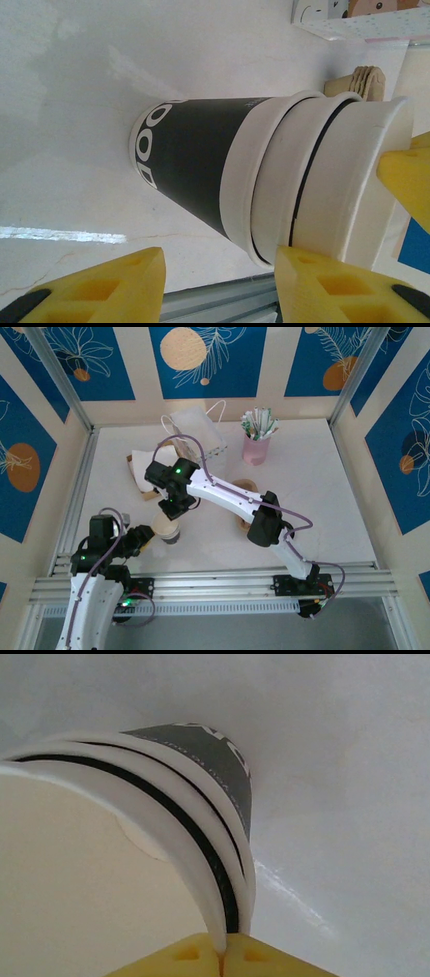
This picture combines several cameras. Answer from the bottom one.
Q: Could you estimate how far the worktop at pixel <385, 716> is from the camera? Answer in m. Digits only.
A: 0.193
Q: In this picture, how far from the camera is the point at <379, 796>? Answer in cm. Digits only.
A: 20.7
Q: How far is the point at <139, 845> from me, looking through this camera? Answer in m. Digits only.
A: 0.177
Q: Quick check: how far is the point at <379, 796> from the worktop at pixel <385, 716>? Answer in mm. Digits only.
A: 40
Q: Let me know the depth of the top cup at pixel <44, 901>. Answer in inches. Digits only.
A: 5.4
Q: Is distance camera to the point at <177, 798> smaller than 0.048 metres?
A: No.
